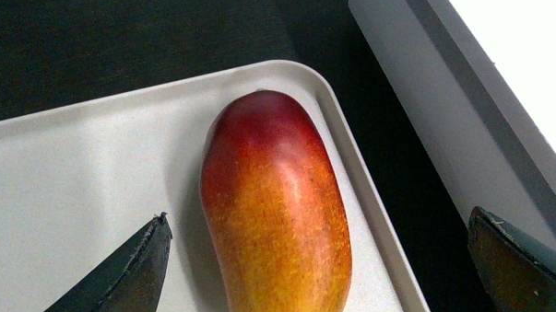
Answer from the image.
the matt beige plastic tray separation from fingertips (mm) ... 163
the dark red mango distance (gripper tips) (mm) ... 42
